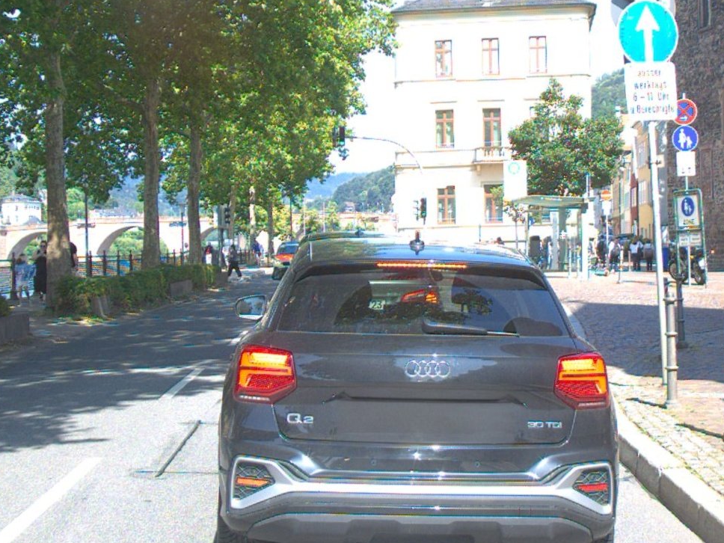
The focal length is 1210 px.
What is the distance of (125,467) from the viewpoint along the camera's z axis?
8057mm

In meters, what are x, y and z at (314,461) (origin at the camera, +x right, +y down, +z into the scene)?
(-0.19, 0.71, 4.73)

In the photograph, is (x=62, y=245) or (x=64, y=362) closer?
(x=64, y=362)

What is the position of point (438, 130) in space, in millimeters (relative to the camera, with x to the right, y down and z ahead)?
(4421, -7696, 69092)

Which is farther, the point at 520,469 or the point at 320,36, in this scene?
the point at 320,36

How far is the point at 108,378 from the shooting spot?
46.1 feet

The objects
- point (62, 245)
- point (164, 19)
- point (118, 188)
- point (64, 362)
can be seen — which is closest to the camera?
point (64, 362)

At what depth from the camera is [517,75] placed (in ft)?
224

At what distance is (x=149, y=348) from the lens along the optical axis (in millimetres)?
18225

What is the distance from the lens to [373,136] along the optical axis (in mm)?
54836

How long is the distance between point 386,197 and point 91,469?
61.2 m

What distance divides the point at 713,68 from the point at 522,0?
2027cm

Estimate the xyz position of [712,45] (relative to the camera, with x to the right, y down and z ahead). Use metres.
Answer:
(14.54, -8.97, 49.71)

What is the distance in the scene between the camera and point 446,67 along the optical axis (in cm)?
6903

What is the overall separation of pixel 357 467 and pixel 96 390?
8435mm

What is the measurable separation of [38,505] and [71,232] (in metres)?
21.0

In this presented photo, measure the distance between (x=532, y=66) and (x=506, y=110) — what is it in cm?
277

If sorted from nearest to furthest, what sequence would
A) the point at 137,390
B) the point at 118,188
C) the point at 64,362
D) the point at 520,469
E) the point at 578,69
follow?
the point at 520,469, the point at 137,390, the point at 64,362, the point at 118,188, the point at 578,69

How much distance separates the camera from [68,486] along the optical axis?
24.8 ft

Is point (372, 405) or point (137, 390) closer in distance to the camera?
point (372, 405)

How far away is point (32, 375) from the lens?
15087 mm

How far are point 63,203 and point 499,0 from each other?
150 ft

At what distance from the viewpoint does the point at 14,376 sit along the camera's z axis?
15.2 meters
